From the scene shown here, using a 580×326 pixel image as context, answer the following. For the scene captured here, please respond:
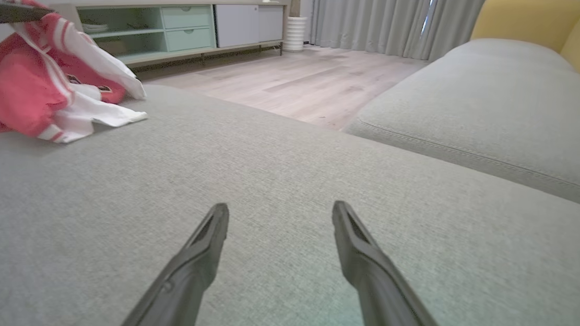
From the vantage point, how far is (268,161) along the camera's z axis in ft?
0.784

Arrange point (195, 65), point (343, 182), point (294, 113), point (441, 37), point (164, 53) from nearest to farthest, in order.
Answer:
1. point (343, 182)
2. point (294, 113)
3. point (164, 53)
4. point (195, 65)
5. point (441, 37)

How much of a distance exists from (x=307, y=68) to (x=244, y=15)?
2.355 feet

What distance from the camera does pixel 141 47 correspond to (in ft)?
6.565

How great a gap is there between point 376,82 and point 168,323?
7.427 feet

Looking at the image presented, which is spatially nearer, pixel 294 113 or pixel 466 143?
pixel 466 143

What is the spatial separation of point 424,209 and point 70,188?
27.5cm

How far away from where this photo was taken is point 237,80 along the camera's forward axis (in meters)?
2.019

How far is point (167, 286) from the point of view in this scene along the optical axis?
0.212 feet

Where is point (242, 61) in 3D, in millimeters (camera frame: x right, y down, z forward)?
(-468, -985, 2604)

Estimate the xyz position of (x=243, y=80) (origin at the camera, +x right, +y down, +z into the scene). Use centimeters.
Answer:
(-36.2, -62.7, 202.6)

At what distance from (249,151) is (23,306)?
192mm

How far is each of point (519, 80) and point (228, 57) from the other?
2.609m

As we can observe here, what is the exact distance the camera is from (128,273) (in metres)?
0.131

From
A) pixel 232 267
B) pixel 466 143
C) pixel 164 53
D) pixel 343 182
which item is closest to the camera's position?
pixel 232 267

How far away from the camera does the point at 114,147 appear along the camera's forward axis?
0.251 m

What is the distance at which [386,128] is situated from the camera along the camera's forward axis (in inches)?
18.31

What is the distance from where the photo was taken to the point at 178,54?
1.979m

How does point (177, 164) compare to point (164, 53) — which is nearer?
point (177, 164)

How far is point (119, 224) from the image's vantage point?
161 millimetres

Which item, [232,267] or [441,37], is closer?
[232,267]

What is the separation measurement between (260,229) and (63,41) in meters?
0.363

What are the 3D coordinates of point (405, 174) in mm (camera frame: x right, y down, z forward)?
(103, 11, 235)
